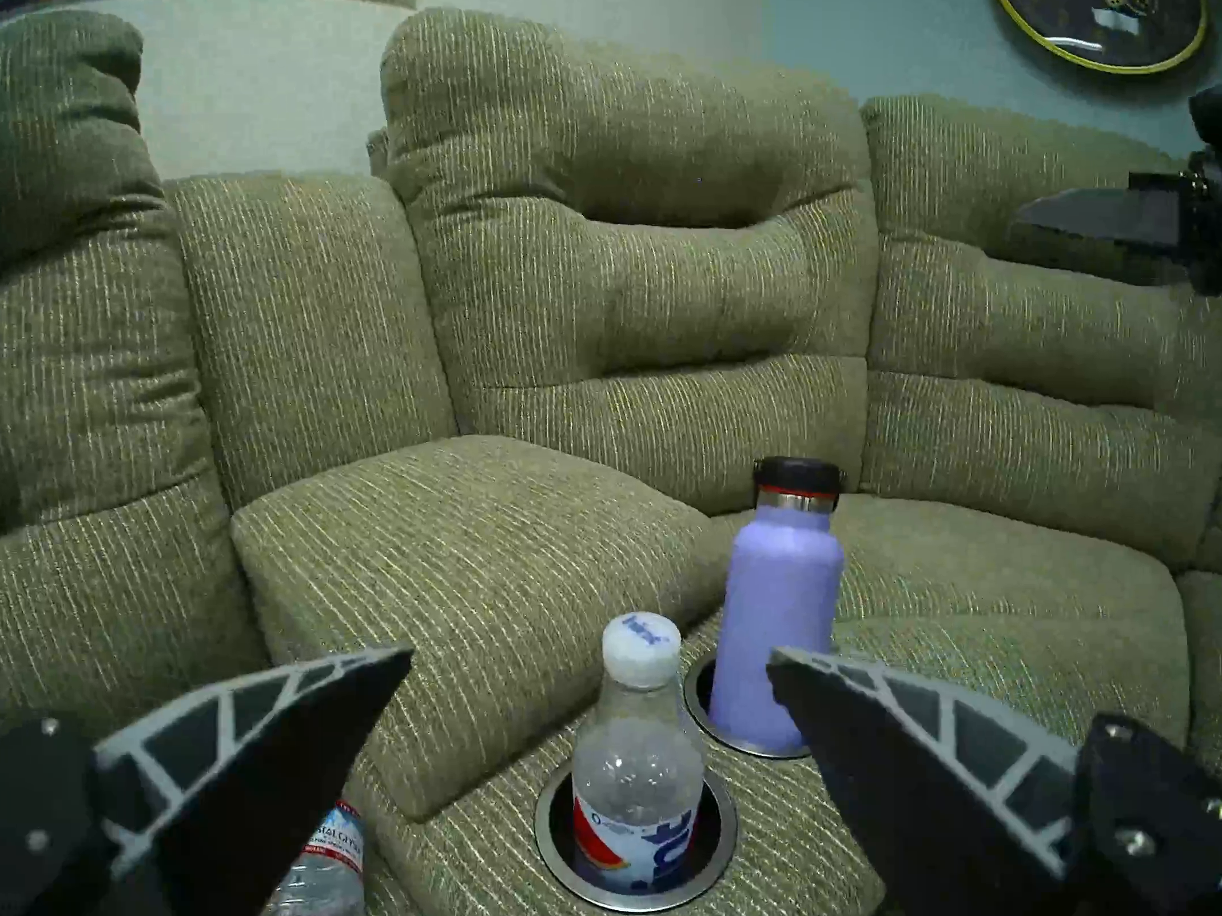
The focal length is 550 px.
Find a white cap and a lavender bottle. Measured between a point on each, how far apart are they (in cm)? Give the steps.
White cap: pixel (640, 643), depth ≈ 23.9 cm
Lavender bottle: pixel (788, 561), depth ≈ 33.9 cm
Difference across the image ≈ 10.4 cm
Depth difference = 33.9 - 23.9 = 10.0 cm
Total distance = √(difference across the image² + depth difference²) = √(10.4² + 10.0²) = 14.4 cm
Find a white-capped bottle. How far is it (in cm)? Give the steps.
Position in the image: (635, 757)
Edges: (574, 752), (703, 752)
Size in pixels = 703 - 574 = 129 px
Real size ≈ 6.2 cm
Distance = focal length × real size / size in pixels = 550 × 6.2 / 129 = 26.4 cm
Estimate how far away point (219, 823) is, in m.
0.063
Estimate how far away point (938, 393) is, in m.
0.821
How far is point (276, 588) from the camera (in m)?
0.377
